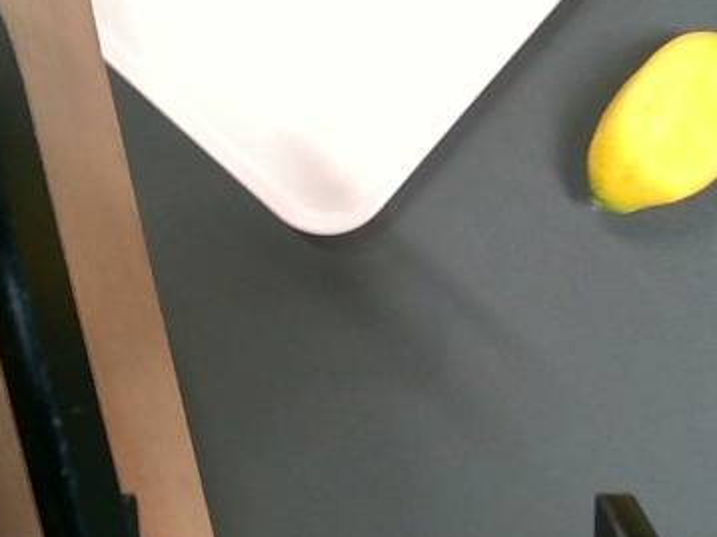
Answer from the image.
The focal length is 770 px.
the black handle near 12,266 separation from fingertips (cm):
8
